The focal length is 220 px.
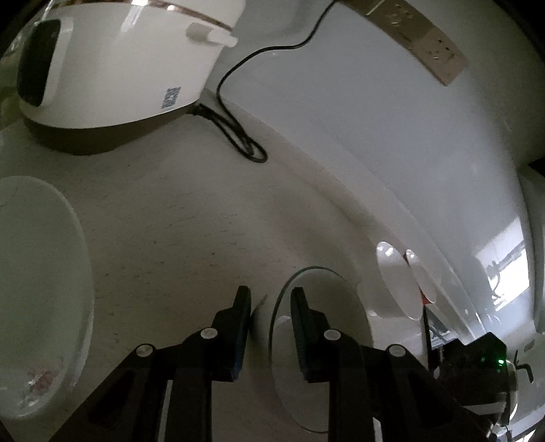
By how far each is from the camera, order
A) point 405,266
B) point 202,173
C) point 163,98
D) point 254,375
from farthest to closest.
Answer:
point 405,266 → point 202,173 → point 163,98 → point 254,375

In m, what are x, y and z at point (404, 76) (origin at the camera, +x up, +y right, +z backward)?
(0.227, 0.201, -0.229)

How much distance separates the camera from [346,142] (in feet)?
1.051

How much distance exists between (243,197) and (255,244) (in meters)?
0.060

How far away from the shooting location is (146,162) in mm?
185

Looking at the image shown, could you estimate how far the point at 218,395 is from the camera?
100mm

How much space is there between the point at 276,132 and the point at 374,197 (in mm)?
203

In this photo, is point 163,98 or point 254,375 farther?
point 163,98

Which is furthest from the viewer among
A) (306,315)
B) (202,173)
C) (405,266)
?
(405,266)

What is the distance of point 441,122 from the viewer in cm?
24.5

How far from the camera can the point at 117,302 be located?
0.104 m

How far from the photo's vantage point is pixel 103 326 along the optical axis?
0.290 feet

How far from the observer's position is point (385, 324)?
22.7cm

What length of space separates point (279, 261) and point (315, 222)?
0.336ft

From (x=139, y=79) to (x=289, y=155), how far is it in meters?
0.268

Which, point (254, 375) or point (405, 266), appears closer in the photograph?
point (254, 375)

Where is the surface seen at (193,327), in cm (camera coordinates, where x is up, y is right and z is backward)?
(-7.0, -5.3, -12.4)

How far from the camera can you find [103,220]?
0.420 ft

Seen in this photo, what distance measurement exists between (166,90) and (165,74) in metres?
0.021

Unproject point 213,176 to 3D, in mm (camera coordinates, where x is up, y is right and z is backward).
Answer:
(50, -65, -230)

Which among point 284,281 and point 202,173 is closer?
point 284,281

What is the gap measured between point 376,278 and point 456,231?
30.9cm

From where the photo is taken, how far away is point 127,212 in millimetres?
145
